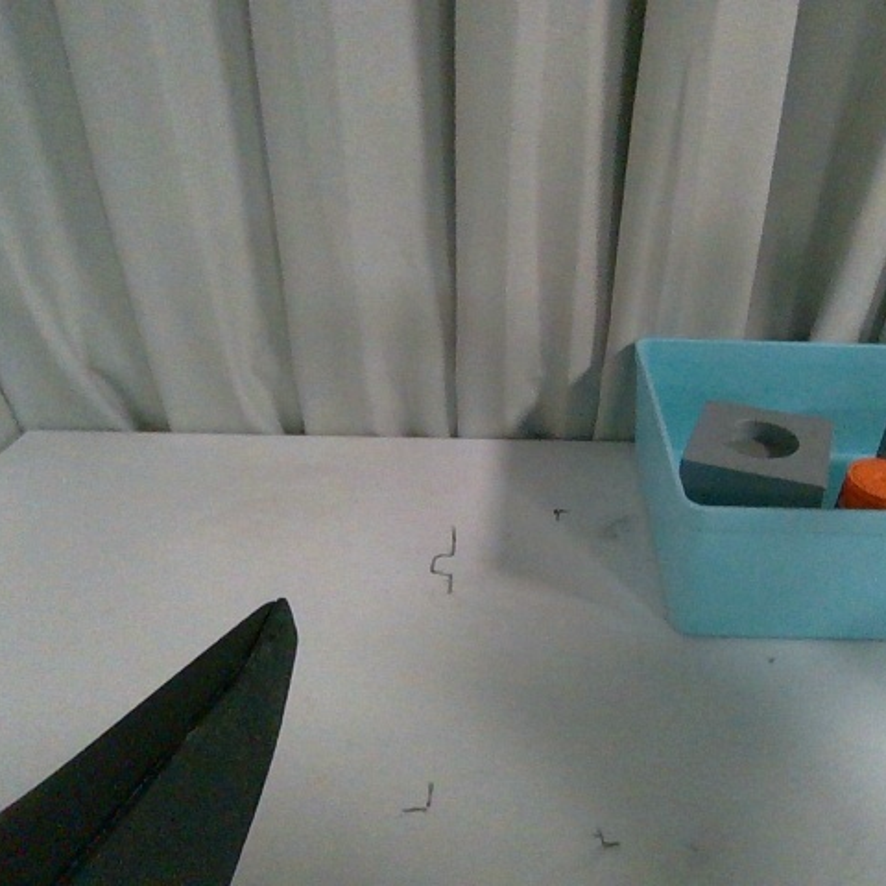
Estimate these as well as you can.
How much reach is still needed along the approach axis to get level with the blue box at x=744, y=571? about 254 millimeters
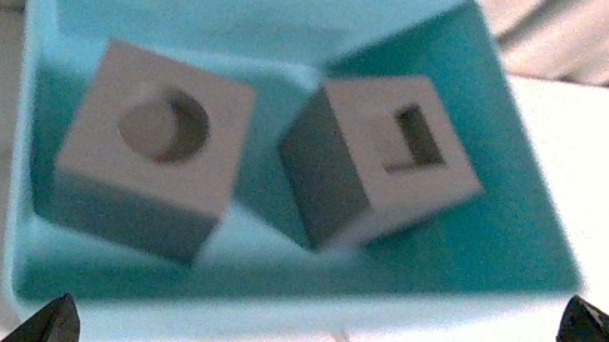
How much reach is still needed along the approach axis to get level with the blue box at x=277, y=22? about 366 millimeters
